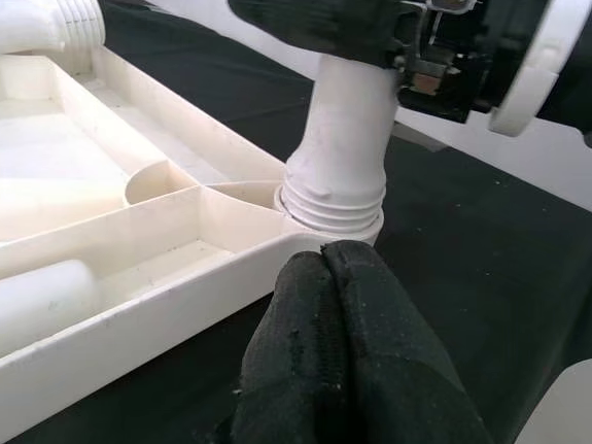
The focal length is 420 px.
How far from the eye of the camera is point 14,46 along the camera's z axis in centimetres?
30.9

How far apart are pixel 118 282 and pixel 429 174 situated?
268 mm

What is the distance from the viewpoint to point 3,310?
0.14m

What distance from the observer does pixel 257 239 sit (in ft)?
0.70

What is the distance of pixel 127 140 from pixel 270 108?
0.600ft

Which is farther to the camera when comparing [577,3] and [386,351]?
[577,3]

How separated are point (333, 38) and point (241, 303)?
0.12 m

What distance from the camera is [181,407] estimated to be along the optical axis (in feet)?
0.53

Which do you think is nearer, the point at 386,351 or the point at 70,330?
the point at 386,351

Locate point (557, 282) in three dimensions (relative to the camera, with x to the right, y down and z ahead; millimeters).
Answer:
(173, 40, 272)

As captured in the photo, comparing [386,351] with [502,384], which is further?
[502,384]

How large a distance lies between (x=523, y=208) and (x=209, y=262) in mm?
268

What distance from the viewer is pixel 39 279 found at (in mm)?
157

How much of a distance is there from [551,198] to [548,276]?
12.2 cm

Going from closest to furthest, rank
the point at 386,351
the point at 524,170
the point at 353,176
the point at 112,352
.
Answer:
the point at 386,351 < the point at 112,352 < the point at 353,176 < the point at 524,170

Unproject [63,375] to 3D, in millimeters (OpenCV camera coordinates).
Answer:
(-78, 51, 139)

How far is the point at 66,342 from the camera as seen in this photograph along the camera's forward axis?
5.18 inches

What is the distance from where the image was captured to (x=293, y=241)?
19.7cm

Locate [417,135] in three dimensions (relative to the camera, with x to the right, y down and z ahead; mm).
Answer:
(125, -89, 427)

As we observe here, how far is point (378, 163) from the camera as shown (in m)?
0.20

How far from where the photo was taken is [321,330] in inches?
2.60

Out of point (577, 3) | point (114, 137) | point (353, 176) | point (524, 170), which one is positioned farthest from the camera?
point (524, 170)

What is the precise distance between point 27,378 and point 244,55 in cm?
48.8
